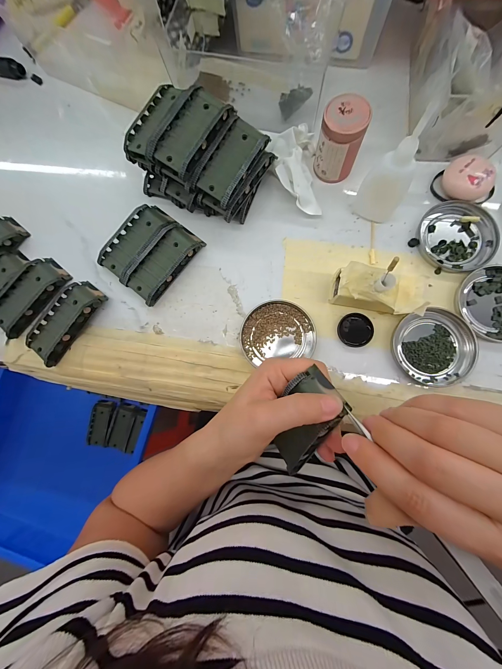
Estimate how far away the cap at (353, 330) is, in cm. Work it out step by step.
Edge pixels: (336, 330), (373, 330)
Actual span ≈ 4.0 cm
Span in pixels = 373 - 336 = 37 px
Focal length ≈ 250 px
Depth = focal length · actual span / span in pixels = 250 · 4.0 / 37 = 27.0 cm
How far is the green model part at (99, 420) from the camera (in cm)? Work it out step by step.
Edge pixels: (106, 399), (94, 445)
Actual span ≈ 10.9 cm
Span in pixels = √((106 - 94)² + (445 - 399)²) = 48 px
Depth = focal length · actual span / span in pixels = 250 · 10.9 / 48 = 56.8 cm
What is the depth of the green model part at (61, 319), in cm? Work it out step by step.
Edge pixels: (92, 285), (37, 355)
Actual span ≈ 10.3 cm
Span in pixels = √((92 - 37)² + (355 - 285)²) = 89 px
Depth = focal length · actual span / span in pixels = 250 · 10.3 / 89 = 28.9 cm
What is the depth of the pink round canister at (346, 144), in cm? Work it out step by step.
Edge pixels: (354, 93), (324, 182)
Actual span ≈ 10.1 cm
Span in pixels = √((354 - 324)² + (182 - 93)²) = 94 px
Depth = focal length · actual span / span in pixels = 250 · 10.1 / 94 = 26.9 cm
